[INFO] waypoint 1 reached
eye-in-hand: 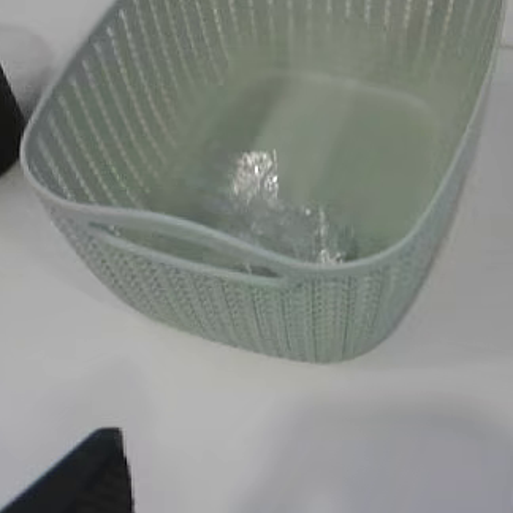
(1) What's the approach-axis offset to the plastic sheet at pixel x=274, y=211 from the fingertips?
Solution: 20.2 centimeters
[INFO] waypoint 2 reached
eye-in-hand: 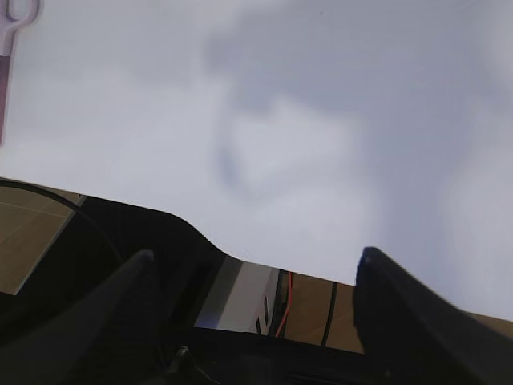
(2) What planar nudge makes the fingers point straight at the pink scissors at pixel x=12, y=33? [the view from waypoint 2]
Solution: 15.7 centimeters left; 5.2 centimeters up
